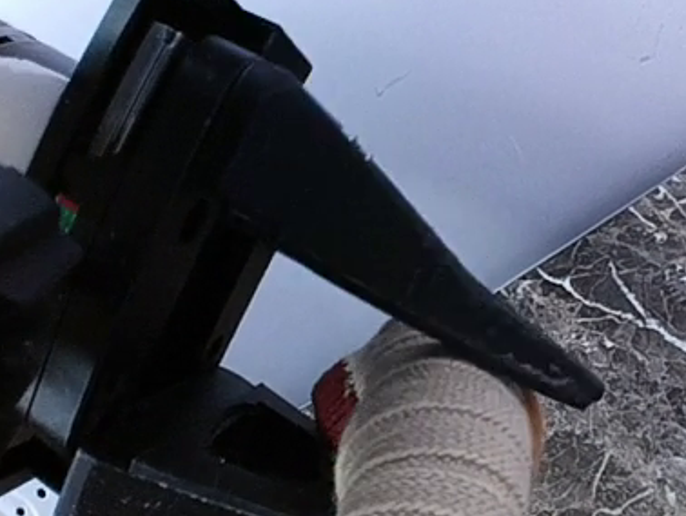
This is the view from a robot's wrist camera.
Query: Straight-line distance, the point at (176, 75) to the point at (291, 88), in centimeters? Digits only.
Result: 1.7
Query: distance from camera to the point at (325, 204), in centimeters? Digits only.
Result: 8.9
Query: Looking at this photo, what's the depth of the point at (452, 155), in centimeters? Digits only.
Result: 56.4
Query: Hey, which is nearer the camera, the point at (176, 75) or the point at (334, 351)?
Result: point at (176, 75)
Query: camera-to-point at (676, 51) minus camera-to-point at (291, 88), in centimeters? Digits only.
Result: 49.1
